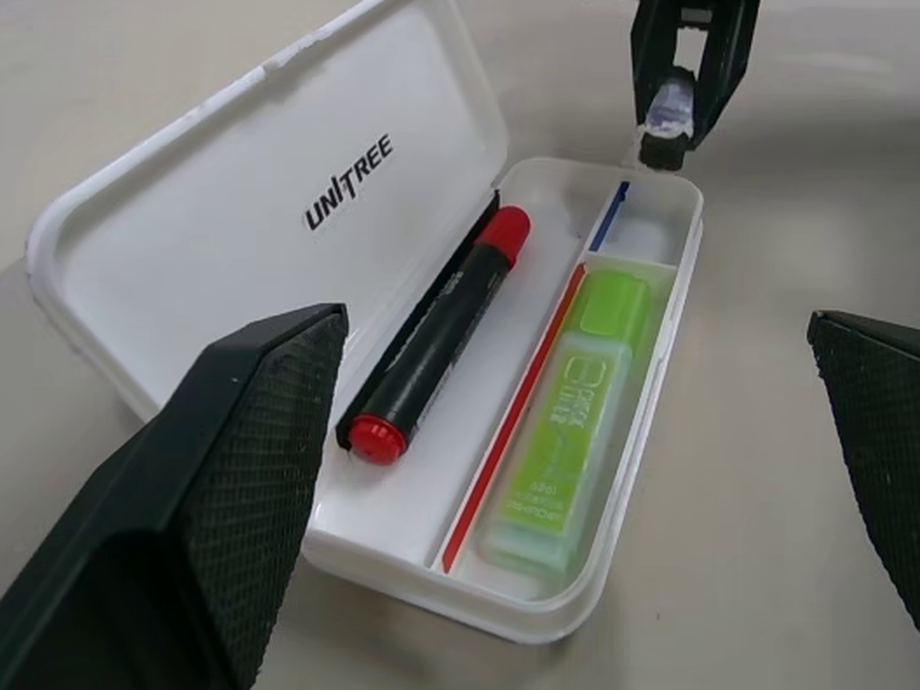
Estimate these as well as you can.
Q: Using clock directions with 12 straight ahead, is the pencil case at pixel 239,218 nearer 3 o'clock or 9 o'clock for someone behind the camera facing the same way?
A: 9 o'clock
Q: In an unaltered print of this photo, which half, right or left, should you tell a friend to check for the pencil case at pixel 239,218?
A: left
